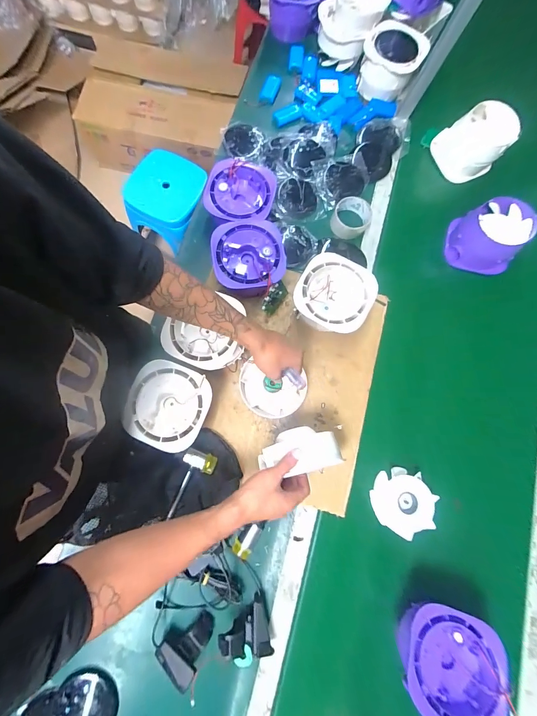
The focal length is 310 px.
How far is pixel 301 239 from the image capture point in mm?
697

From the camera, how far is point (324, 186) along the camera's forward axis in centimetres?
72.1

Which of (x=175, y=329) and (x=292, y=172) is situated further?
(x=292, y=172)

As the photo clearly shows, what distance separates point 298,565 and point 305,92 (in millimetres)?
1096

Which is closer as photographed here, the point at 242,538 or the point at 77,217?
the point at 77,217

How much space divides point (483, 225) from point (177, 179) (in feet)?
3.041

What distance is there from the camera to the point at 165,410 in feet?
1.811

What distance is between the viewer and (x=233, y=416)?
0.629 meters

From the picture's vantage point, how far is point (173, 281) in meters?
0.361

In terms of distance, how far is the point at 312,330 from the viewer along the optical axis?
2.189ft

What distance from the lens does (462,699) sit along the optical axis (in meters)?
0.527

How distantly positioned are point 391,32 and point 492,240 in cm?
59.1

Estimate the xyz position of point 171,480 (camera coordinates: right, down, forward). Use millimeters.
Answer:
(-181, 219, 570)

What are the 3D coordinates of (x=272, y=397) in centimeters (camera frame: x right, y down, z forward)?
(0.2, 7.1, 61.5)

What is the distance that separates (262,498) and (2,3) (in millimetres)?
2641

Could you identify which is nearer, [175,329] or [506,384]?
[175,329]

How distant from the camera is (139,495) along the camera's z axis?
1.807ft

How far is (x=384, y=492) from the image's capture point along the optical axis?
2.060ft

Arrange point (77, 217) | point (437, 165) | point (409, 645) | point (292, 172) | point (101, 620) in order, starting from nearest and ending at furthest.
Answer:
point (77, 217) < point (101, 620) < point (409, 645) < point (292, 172) < point (437, 165)

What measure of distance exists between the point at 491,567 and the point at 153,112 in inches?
71.80

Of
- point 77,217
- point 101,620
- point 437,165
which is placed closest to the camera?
point 77,217

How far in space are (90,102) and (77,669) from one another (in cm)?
184.2

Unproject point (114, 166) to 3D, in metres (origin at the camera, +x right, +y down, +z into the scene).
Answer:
(-0.768, -0.956, 1.373)
